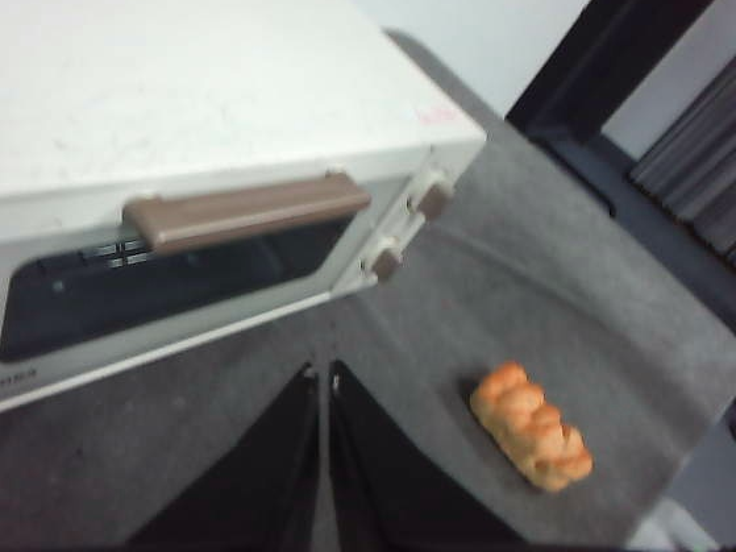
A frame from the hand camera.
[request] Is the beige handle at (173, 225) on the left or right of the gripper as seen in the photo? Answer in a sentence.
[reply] To grasp the beige handle, the jaws have to slide left.
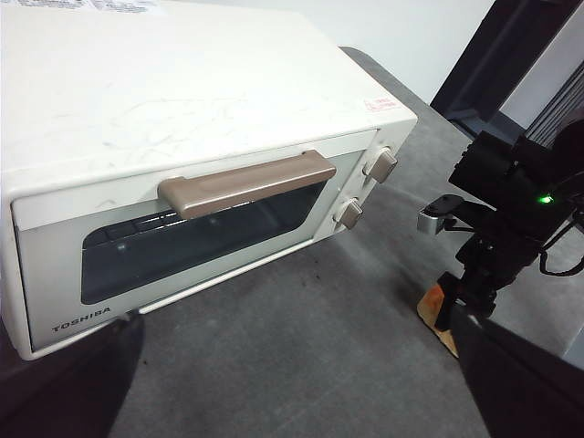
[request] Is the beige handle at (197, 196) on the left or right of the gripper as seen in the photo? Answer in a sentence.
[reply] To grasp the beige handle, the jaws have to slide left.
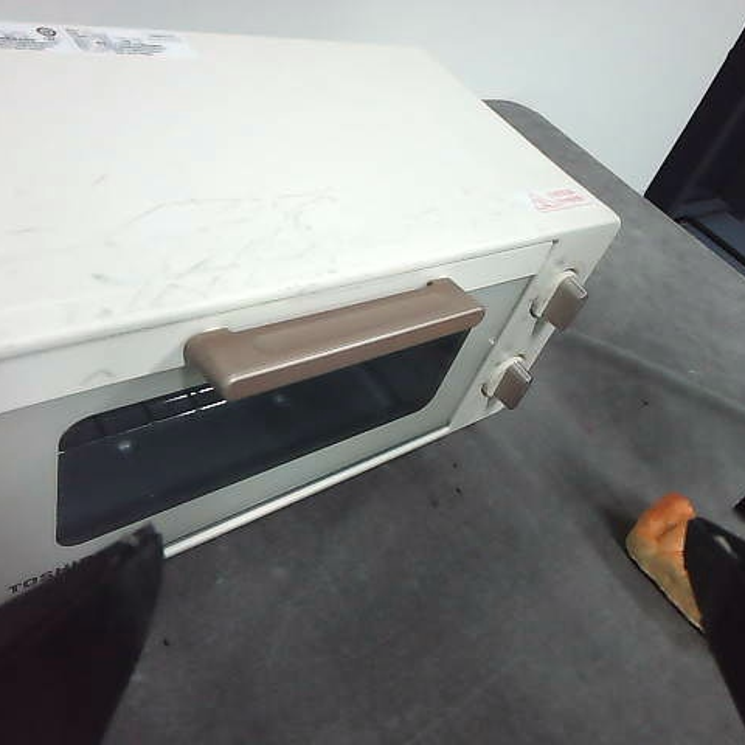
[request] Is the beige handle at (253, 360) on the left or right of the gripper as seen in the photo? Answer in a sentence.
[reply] To grasp the beige handle, the jaws have to slide left.
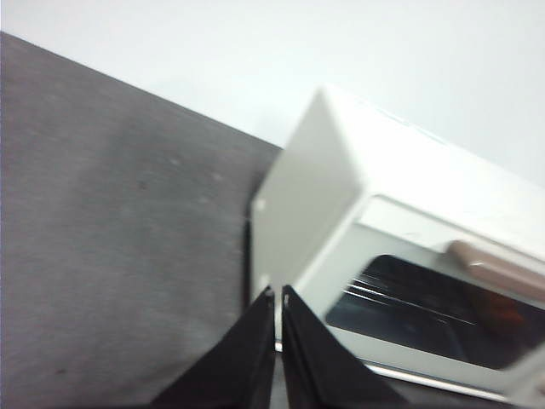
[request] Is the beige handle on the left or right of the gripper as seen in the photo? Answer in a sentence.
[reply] To grasp the beige handle, the jaws have to slide right.
